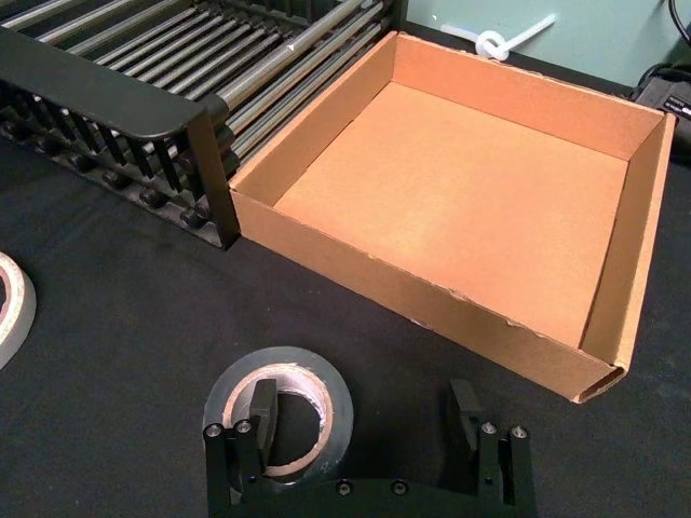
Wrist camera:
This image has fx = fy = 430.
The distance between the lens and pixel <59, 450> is 180 mm.
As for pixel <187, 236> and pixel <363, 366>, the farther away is pixel <187, 236>.
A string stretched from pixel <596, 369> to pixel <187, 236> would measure 220 mm.
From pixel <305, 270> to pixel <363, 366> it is 65 mm.
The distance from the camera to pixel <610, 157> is 300 mm.
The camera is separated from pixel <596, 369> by 173 mm.
